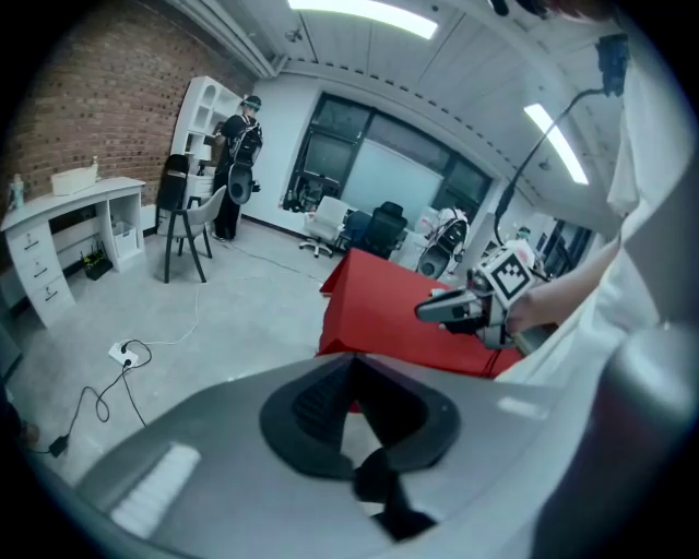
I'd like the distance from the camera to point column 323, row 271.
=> about 2.17 metres
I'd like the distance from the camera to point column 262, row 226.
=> about 2.70 metres
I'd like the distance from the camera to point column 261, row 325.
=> about 1.10 metres
